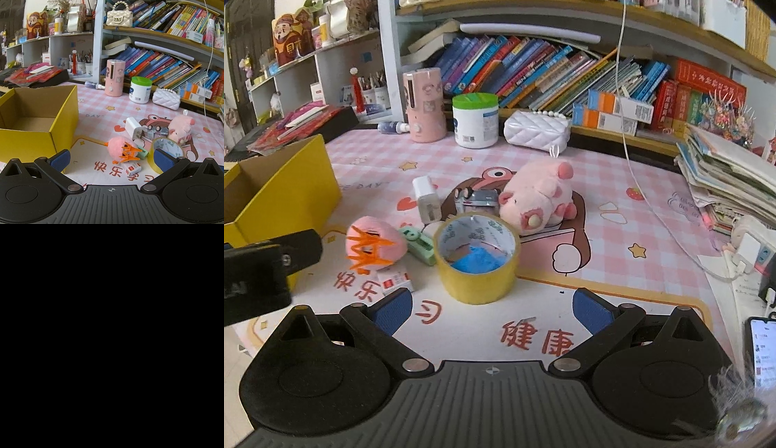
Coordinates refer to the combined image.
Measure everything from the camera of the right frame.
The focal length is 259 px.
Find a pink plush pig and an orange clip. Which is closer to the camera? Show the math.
Pink plush pig: pixel (539, 200), depth: about 28.7 cm
Orange clip: pixel (374, 246), depth: about 22.2 cm
Comparison: 22.2 < 28.7
Answer: orange clip
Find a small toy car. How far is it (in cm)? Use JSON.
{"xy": [480, 201], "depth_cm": 29.1}
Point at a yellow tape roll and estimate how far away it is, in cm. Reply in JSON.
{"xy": [477, 256], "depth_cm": 26.0}
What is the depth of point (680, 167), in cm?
40.0
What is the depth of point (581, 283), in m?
0.259
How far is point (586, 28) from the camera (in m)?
0.443
